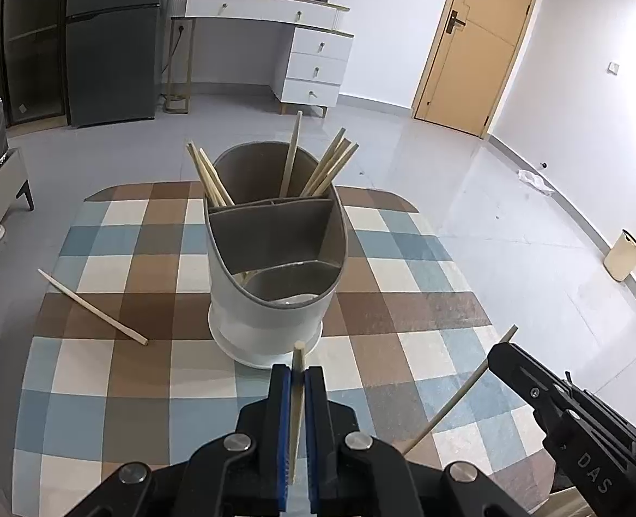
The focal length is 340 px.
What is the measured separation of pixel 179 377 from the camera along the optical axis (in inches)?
11.04

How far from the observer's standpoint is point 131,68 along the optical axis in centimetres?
129.2

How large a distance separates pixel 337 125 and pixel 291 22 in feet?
2.299

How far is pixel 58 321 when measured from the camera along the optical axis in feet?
0.924

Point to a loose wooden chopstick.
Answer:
(92,308)

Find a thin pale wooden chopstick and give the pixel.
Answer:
(296,409)

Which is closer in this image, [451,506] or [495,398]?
[451,506]

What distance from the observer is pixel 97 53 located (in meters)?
1.148

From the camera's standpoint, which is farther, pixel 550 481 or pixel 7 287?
pixel 7 287

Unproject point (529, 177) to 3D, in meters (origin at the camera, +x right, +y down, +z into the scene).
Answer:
(1.701, -0.691, 2.267)

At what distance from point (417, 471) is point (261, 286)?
0.201 metres

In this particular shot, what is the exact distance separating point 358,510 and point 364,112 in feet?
8.360

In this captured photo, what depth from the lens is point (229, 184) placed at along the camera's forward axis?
0.844ft

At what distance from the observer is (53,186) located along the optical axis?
3.217ft

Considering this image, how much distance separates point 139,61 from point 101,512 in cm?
182.4

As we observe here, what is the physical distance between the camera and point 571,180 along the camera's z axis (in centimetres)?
208.7

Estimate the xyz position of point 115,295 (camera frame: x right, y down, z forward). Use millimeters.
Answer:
(-228, 37, 328)

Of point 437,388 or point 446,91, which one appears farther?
point 446,91

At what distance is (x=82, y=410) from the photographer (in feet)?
0.740
